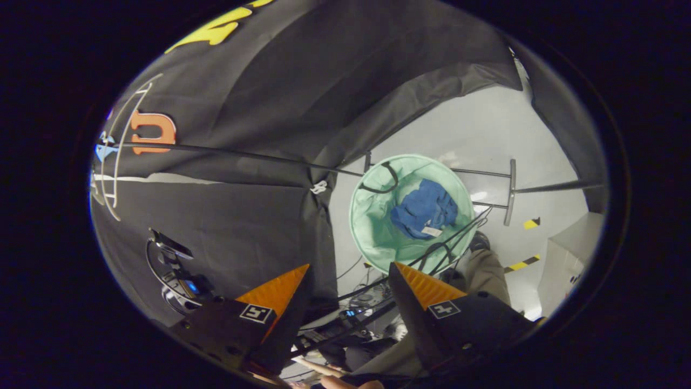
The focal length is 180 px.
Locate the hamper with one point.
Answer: <372, 221>
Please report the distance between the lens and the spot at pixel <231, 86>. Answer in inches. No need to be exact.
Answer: 13
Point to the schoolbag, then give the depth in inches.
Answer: not in view
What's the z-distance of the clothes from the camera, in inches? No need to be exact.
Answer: 24
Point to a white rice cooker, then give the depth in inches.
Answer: white rice cooker not found
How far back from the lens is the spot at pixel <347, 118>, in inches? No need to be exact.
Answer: 29
